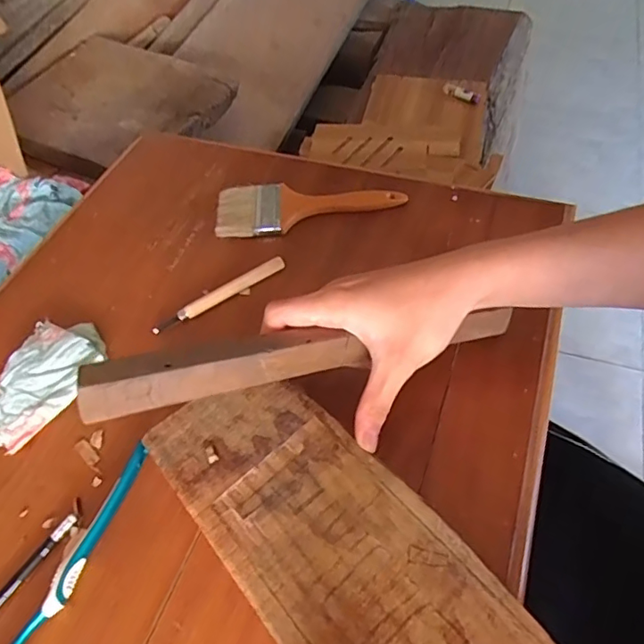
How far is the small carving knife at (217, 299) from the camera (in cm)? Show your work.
Opposite edges: (152, 331), (283, 261)
Physical size across the view ≈ 13.4 cm
Size in the image = √((283 − 152)² + (331 − 261)²) = 149 px
Focal length ≈ 530 px
Distance from the camera = focal length × physical size ÷ size in the image = 530 × 13.4 ÷ 149 = 47.7 cm
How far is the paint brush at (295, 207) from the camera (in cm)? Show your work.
Opposite edges: (215, 217), (407, 196)
Physical size across the view ≈ 19.4 cm
Size in the image = √((407 − 215)² + (217 − 196)²) = 193 px
Distance from the camera = focal length × physical size ÷ size in the image = 530 × 19.4 ÷ 193 = 53.3 cm
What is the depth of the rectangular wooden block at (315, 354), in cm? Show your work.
Opposite edges: (78, 400), (511, 309)
Physical size across the view ≈ 30.3 cm
Size in the image = √((511 − 78)² + (400 − 309)²) = 442 px
Distance from the camera = focal length × physical size ÷ size in the image = 530 × 30.3 ÷ 442 = 36.3 cm
